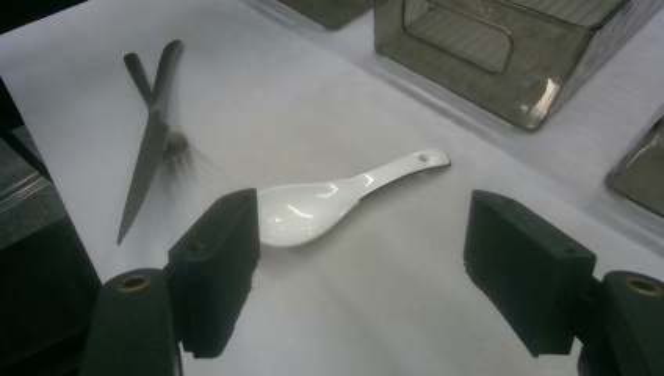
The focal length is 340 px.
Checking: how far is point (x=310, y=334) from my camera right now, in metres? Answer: Approximately 0.173 metres.
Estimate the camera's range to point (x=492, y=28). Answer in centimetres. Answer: The camera is 20.2 centimetres from point (x=492, y=28).
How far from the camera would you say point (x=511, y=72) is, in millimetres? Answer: Roughly 210 millimetres from the viewpoint.
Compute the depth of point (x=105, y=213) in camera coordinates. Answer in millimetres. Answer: I'd estimate 229 millimetres.
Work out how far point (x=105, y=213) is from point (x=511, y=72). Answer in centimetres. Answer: The distance is about 28.0 centimetres.
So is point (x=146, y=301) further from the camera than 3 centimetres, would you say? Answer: Yes
